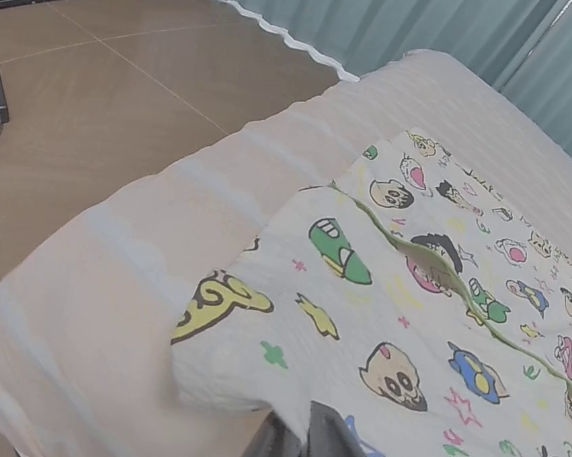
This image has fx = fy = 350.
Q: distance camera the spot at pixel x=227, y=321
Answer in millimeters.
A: 114
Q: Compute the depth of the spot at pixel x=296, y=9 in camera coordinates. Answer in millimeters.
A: 1712
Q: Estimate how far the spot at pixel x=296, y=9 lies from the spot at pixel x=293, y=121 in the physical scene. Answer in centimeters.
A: 174.9
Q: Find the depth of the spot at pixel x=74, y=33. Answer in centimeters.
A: 104.5
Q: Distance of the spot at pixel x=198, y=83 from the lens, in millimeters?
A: 1146
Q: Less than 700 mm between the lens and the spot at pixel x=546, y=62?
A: No.
